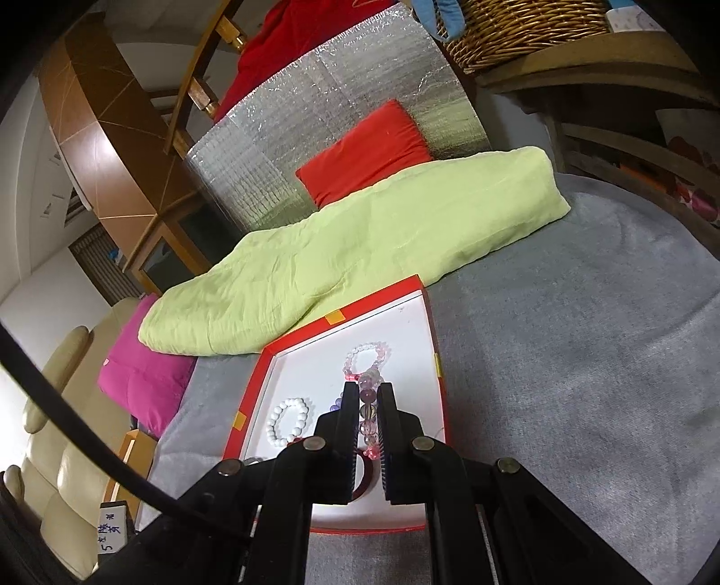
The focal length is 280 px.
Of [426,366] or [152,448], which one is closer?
[426,366]

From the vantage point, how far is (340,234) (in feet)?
1.41

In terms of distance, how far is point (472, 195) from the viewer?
1.006 feet

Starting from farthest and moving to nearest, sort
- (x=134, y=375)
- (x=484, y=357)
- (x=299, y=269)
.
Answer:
1. (x=134, y=375)
2. (x=299, y=269)
3. (x=484, y=357)

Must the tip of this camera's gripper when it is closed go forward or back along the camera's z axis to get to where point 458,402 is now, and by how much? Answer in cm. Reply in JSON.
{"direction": "forward", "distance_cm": 8.7}

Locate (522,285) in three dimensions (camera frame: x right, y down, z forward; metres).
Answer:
(0.171, -0.033, 0.265)

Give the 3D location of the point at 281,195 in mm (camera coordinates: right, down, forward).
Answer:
(-306, -446, 921)

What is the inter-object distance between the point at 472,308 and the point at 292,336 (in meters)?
0.26

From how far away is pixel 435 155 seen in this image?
2.470ft

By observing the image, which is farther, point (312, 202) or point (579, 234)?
point (312, 202)

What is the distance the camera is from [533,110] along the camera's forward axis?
1.874ft

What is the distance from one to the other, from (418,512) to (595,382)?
165mm

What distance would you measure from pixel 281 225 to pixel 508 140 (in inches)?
34.93

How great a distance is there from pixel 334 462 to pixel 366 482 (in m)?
0.15

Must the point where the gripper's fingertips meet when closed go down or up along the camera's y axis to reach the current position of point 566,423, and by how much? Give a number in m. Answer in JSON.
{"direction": "down", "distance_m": 0.041}

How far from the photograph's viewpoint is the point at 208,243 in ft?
3.09

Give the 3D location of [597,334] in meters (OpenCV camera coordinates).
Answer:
(0.202, 0.015, 0.176)

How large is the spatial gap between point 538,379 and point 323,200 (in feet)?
2.70

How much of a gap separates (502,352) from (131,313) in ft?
4.28

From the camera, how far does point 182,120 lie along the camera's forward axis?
76.1 centimetres

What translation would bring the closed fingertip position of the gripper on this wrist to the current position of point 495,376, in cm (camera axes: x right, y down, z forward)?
(11.1, 1.5, 8.5)

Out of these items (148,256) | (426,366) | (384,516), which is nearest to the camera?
(384,516)

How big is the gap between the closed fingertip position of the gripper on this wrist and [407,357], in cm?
15.4

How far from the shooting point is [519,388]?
0.19 meters

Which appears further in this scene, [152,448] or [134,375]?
[134,375]

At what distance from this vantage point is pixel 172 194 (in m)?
0.81

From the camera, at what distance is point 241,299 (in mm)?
479
